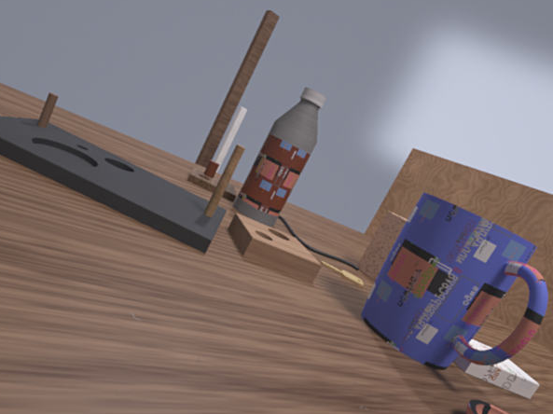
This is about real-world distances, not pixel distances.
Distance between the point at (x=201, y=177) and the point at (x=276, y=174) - 0.12 metres
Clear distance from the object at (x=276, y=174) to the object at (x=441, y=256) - 0.18 metres
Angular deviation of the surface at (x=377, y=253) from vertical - 0 deg
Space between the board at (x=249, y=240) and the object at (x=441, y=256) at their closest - 0.05 metres
